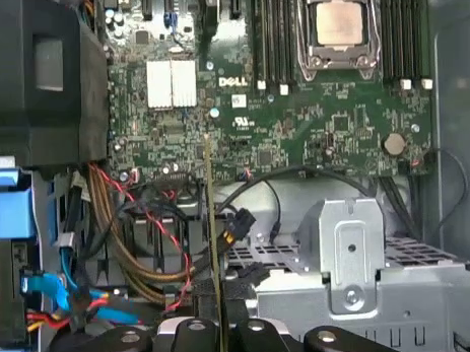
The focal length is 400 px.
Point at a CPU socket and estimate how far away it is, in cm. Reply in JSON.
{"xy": [338, 36], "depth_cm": 37.2}
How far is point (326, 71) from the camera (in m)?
0.379
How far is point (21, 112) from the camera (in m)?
0.220
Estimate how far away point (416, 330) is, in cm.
29.8
